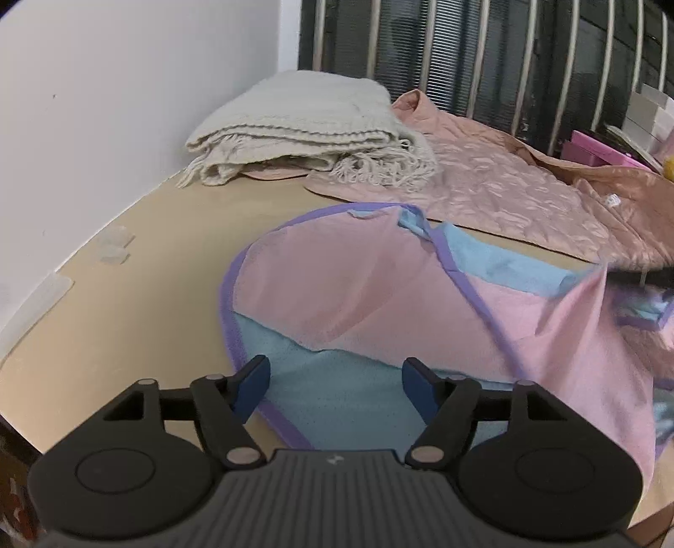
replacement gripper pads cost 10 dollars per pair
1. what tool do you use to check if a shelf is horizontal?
a spirit level
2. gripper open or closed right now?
open
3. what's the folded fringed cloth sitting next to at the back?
the quilted pink fabric
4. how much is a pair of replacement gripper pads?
A pair of replacement gripper pads costs 10 dollars.
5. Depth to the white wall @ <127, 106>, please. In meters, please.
About 0.269 m from the camera.
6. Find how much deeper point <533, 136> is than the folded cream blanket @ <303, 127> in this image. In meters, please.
Point <533, 136> is farther by 0.358 m.
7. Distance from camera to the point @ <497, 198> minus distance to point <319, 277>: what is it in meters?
Depth difference is 0.144 m.
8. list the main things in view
gripper, pink and blue cloth with purple trim, folded fringed blanket, quilted pink fabric, tabletop, wall, metal bars
